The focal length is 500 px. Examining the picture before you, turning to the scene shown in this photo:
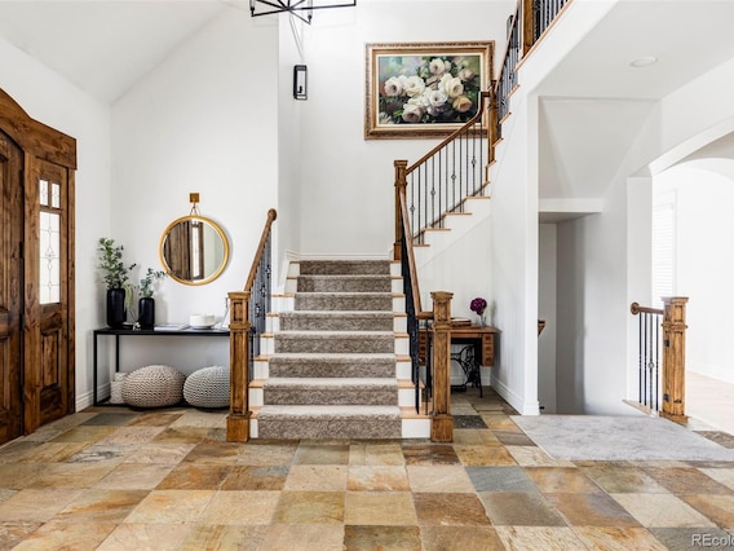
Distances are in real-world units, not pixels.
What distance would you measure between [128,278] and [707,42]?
5301 millimetres

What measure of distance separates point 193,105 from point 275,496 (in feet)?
13.1

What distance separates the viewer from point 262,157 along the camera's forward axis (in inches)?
202

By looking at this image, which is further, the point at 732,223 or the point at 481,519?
the point at 732,223

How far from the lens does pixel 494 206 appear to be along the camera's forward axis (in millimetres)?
5550

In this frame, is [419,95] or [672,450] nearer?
[672,450]

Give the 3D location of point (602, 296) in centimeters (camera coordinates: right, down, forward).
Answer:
(254, 23, 546)

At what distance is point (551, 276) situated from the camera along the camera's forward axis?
21.9 ft

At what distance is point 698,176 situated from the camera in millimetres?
6545

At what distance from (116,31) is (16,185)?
64.3 inches

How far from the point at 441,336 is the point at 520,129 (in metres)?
2.15

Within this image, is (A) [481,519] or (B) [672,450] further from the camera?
(B) [672,450]

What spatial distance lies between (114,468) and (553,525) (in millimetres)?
2698

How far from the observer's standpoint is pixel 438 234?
5739 millimetres

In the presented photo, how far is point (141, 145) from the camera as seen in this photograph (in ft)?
17.0

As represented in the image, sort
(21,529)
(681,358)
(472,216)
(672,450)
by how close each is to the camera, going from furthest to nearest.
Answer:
1. (472,216)
2. (681,358)
3. (672,450)
4. (21,529)

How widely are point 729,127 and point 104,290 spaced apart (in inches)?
226

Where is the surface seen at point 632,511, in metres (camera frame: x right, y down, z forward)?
(1.41, 1.26, 2.70)

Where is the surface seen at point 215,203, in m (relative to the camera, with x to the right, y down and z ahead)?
(-1.57, -0.74, 5.18)

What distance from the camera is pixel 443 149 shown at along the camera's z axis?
6.53 meters

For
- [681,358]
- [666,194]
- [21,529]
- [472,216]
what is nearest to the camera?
[21,529]

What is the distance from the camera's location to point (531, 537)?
245 cm

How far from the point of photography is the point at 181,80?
5.16 m
